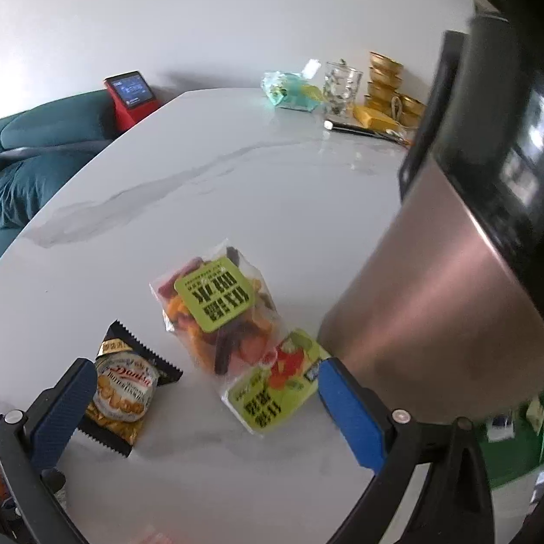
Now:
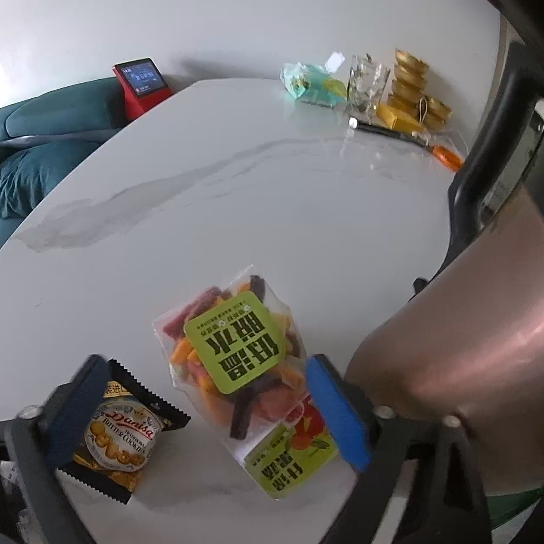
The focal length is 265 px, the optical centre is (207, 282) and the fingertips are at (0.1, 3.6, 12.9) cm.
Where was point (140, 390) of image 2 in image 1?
[140, 347]
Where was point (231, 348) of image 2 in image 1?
[211, 298]
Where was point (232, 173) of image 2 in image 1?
[216, 174]
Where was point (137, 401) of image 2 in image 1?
[137, 355]
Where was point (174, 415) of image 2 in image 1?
[168, 370]
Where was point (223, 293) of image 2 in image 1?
[205, 262]
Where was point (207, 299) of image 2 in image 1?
[192, 265]
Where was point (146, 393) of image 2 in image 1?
[144, 351]
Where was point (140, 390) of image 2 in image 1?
[139, 348]
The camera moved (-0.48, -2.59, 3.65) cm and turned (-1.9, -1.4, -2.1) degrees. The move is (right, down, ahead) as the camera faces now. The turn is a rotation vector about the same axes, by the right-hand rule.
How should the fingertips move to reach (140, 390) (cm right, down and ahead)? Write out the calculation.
Same point in image 1: (140, 347)
Lens distortion: too large to triangulate
Depth by eye ~ 14.2 cm
Right of the camera ~ -3.9 cm
Down from the camera ~ 6.3 cm
From the fingertips = (right, down, depth) - fingertips = (-3.9, 6.3, 14.2) - (0.1, 3.6, 12.9) = (-4.0, 2.7, 1.3) cm
Between the fingers? no
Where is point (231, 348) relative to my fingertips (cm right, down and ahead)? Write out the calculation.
Same point in image 1: (211, 298)
Lens distortion: small
Without the rotation = (211, 298) rotated by (1.9, 1.4, 2.1) degrees = (217, 289)
Disparity in y = 289 - 348 = -59 px
Pixels from centre = 289 - 282 = 7 px
Depth = (focal length * move down - pixels from centre * move ahead) / disparity = (265 * (-2.59) - 7 * 3.65) / (-59) = (-686.35 - 25.55) / (-59) = -711.9 / (-59) = 12.1 cm
Right of the camera = (x - centre x) * depth / focal length = (231 - 207) * 12.1 / 265 = 1.1 cm
Down from the camera = (y - centre y) * depth / focal length = (348 - 282) * 12.1 / 265 = 3.0 cm
From the fingertips = (right, down, depth) - fingertips = (1.1, 3.0, 12.1) - (0.1, 3.6, 12.9) = (1.0, -0.6, -0.8) cm
Between the fingers? yes
